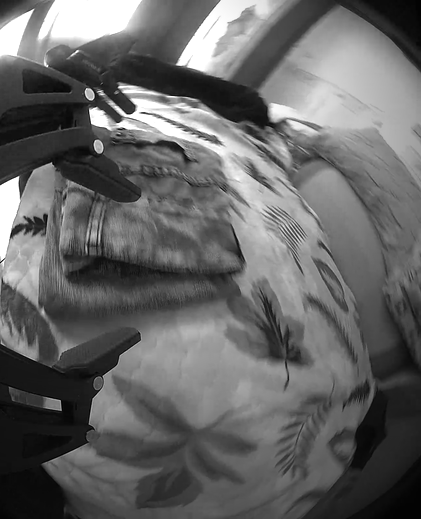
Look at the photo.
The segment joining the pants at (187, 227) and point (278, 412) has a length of nine inches.
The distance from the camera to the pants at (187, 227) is seven inches.
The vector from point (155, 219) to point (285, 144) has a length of thirty inches.
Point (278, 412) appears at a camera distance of six inches.
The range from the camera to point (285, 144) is twenty-five inches.
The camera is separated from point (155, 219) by seven inches.
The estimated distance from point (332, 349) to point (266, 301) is seven inches.
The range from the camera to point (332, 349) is ten inches.
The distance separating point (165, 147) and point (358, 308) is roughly twenty-four inches.
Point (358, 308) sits sixteen inches from the camera.
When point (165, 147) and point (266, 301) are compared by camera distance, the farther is point (266, 301).
